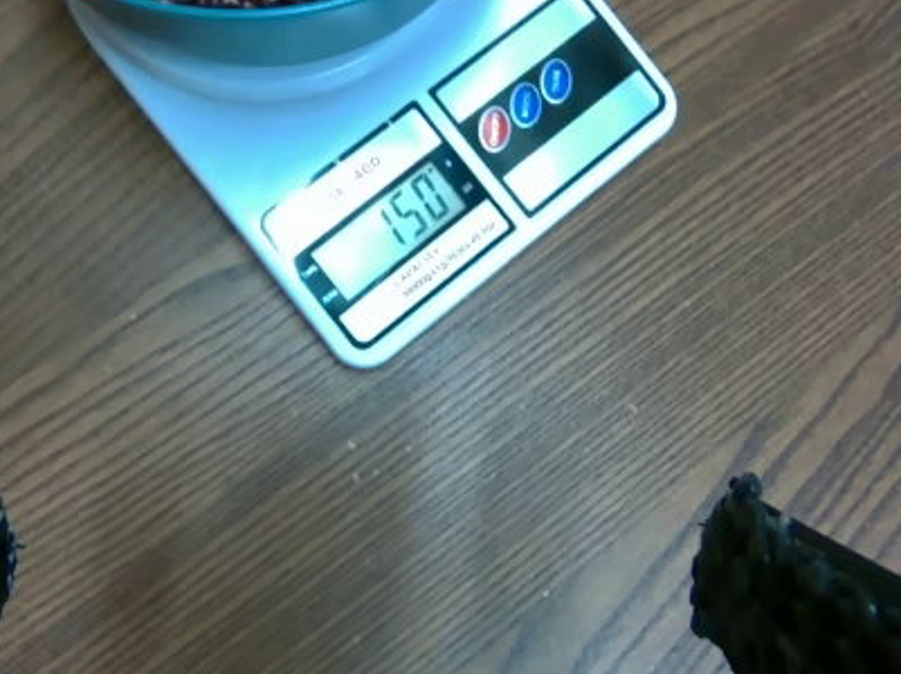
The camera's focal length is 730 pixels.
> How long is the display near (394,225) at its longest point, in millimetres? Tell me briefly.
Along its longest axis, the display near (394,225) measures 51 millimeters.
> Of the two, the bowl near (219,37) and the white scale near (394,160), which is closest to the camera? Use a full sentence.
The nearer to the camera, of the bowl near (219,37) and the white scale near (394,160), is the bowl.
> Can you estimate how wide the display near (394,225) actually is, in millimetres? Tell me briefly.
For the display near (394,225), the width is 21 millimeters.
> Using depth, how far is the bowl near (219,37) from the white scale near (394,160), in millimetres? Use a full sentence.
In the real scene, the bowl near (219,37) and the white scale near (394,160) are separated by 80 millimeters, point to point.
